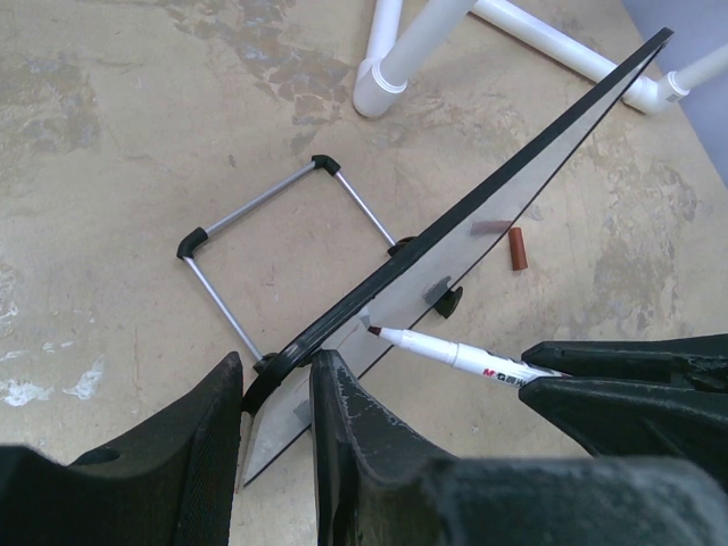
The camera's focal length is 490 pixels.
1. In the left-right direction, how far is the marker from the fingers? Answer in a sentence.
For the fingers to line up with the marker, the hand should shift 65 millimeters to the right.
2. How far away along the pointing direction is the marker from the gripper fingertips? Answer in a sentence.
The forward offset of the marker from the gripper's fingertips along the approach axis is 14 millimeters.
